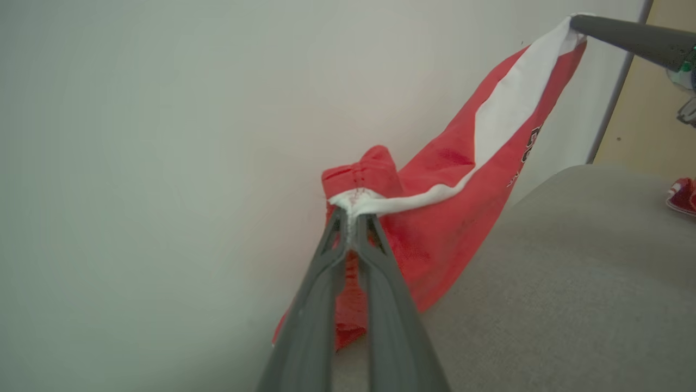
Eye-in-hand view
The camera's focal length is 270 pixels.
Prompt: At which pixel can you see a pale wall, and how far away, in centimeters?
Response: [163, 135], 16.3 cm

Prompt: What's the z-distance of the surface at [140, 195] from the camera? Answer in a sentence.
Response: From the viewpoint of this photo, the surface at [140, 195] is 16.5 cm away.

